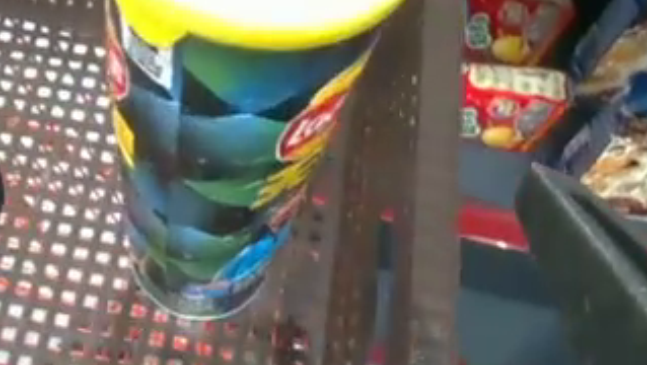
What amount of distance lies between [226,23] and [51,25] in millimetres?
277

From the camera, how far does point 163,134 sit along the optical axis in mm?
162

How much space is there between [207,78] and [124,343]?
0.602 ft

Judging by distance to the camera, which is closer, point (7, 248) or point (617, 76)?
point (7, 248)

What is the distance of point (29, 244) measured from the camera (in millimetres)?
291

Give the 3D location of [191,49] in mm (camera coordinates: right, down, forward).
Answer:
(-26, -26, 128)

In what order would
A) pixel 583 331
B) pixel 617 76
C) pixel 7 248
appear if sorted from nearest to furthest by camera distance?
pixel 583 331
pixel 7 248
pixel 617 76

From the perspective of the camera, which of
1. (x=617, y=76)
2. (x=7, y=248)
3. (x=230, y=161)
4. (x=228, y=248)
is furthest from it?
(x=617, y=76)

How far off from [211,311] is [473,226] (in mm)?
466

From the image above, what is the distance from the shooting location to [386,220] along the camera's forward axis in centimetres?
28.9

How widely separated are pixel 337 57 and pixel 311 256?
0.641 ft

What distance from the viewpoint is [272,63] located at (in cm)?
13.1

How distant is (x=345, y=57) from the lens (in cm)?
14.2

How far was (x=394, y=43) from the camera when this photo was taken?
0.342 meters

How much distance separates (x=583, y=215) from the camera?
0.388 feet

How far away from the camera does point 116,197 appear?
0.315 meters

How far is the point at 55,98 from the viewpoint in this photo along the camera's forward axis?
1.091 feet

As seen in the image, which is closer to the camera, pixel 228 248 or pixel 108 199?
pixel 228 248

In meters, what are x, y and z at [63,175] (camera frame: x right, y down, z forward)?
(-0.128, -0.004, 0.312)

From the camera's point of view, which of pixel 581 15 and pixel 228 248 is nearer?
pixel 228 248

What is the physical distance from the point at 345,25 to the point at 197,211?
8.7 centimetres

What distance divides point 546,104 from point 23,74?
0.492 meters

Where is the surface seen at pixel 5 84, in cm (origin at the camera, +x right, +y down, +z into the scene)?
(-16.9, -5.3, 33.2)
